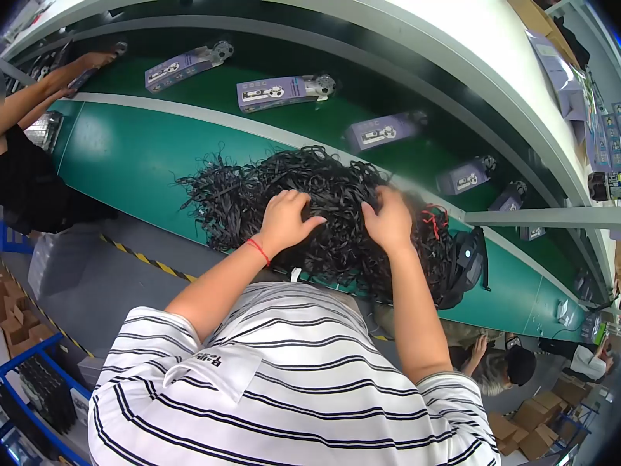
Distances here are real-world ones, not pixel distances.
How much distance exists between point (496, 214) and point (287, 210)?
0.760 metres

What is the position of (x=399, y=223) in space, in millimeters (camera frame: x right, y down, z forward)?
(162, -17, 411)

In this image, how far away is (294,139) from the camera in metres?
0.639

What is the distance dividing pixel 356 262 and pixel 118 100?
3.440 ft

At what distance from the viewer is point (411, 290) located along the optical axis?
372mm

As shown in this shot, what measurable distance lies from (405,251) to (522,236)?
92.1cm

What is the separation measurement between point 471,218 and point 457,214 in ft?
0.200

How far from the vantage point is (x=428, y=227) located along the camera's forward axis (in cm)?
64.8

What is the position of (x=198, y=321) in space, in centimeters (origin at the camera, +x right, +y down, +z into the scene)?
(-18.8, 14.9, 35.1)

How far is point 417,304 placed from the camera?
0.365 meters

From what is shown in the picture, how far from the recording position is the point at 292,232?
1.526ft

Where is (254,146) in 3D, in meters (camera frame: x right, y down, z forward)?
(-0.159, -0.246, 0.637)

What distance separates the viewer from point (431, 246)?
642 mm

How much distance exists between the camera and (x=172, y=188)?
2.027 ft

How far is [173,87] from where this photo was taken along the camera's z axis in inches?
24.22

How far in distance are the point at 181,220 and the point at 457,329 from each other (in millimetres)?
1425

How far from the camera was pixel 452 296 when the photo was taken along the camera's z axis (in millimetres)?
677
